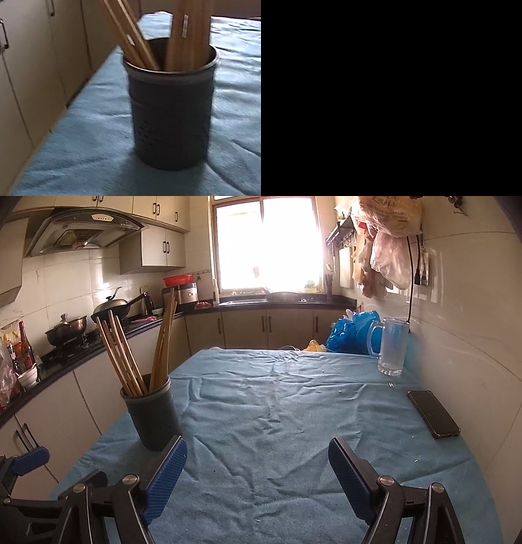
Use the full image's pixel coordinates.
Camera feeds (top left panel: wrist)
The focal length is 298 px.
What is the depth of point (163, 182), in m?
0.260
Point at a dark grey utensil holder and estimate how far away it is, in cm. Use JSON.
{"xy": [170, 108], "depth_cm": 23.0}
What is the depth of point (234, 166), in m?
0.273
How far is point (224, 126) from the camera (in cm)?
32.0
